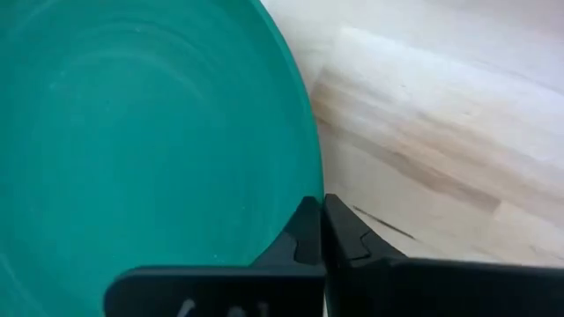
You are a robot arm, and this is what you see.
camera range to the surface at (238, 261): 6 inches
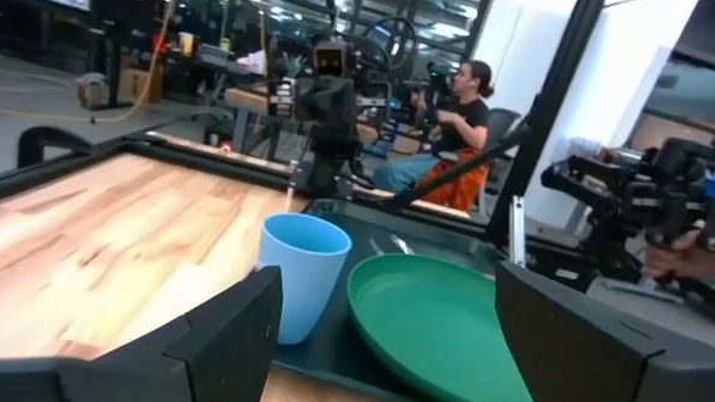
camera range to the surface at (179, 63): 195 inches
